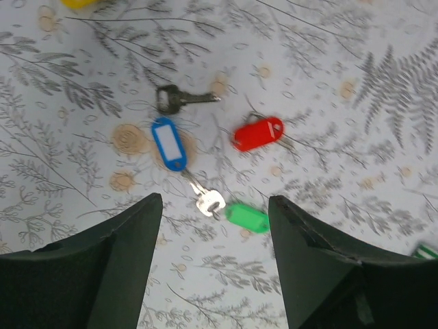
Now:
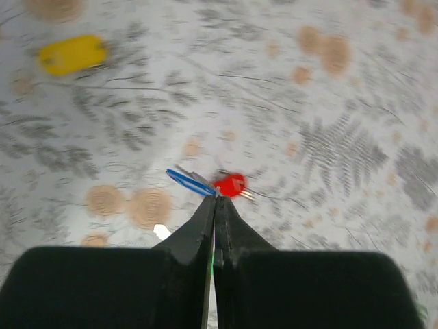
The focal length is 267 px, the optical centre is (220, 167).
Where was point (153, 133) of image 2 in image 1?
[175, 70]
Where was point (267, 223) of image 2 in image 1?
[310, 178]
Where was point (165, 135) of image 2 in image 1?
[187, 71]
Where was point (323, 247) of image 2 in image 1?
[385, 213]
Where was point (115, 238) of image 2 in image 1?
[140, 177]
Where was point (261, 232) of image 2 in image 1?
[301, 186]
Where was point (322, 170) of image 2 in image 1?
[391, 117]
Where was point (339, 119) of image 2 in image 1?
[422, 48]
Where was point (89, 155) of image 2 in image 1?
[112, 92]
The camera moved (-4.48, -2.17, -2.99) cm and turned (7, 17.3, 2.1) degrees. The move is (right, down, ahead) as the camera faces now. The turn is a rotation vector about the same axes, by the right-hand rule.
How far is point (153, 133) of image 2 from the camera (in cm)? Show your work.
In image 1: (175, 70)
Lens distortion: small
With the camera's turn undone = (175, 70) rotated by (-7, -17.3, -2.1) degrees = (85, 101)
Disparity in x = 85 - 153 = -68 px
Pixels from centre = 85 - 220 = -135 px
Depth = (focal length × move right - pixels from centre × move ahead) / disparity = (267 × (-4.48) - (-135) × (-2.99)) / (-68) = (-1196.16 - 403.65) / (-68) = -1599.81 / (-68) = 23.5 cm
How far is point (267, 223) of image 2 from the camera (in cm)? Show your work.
In image 1: (310, 178)
Lens distortion: small
With the camera's turn undone = (310, 178) rotated by (-7, -17.3, -2.1) degrees = (228, 208)
Disparity in x = 228 - 267 = -39 px
Pixels from centre = 228 - 220 = 8 px
Depth = (focal length × move right - pixels from centre × move ahead) / disparity = (267 × (-4.48) - 8 × (-2.99)) / (-39) = (-1196.16 - (-23.92)) / (-39) = -1172.24 / (-39) = 30.1 cm
